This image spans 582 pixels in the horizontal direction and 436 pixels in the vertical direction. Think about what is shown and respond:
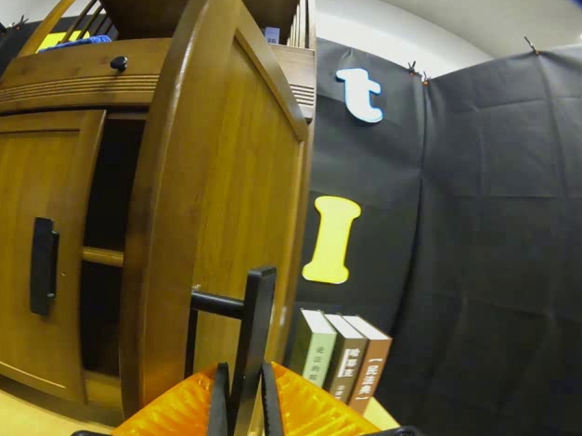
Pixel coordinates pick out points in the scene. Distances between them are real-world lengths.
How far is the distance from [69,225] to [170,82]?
1.041 ft

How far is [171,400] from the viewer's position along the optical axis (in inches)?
3.40

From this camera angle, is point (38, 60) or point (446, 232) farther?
point (446, 232)

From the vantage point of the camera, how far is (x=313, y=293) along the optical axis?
95.4 cm

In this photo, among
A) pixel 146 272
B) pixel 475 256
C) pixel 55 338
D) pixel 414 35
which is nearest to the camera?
pixel 146 272

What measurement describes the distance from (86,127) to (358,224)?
33.47 inches

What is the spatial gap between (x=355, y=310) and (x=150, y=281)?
3.223ft

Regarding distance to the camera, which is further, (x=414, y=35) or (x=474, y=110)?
(x=414, y=35)

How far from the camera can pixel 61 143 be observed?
31.5 cm

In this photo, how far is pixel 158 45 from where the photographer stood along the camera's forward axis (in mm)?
352

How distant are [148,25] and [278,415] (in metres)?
1.11

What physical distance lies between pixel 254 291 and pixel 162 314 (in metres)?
0.04

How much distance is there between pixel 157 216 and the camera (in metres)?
0.11

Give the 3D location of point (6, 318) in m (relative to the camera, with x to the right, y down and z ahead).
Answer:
(-0.437, 0.179, 0.280)

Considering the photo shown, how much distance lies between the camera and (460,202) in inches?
35.50

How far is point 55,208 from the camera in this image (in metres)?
0.31

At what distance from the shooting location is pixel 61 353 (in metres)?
0.30

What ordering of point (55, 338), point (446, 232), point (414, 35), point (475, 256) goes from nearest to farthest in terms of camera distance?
1. point (55, 338)
2. point (475, 256)
3. point (446, 232)
4. point (414, 35)

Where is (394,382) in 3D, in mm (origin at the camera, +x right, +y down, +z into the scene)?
(424, 688, 921)

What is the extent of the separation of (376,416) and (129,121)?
0.77 meters

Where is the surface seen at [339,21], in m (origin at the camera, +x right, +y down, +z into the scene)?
(0.315, -1.189, 1.265)

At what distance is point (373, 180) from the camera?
1001 millimetres

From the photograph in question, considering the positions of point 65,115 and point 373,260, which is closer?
point 65,115
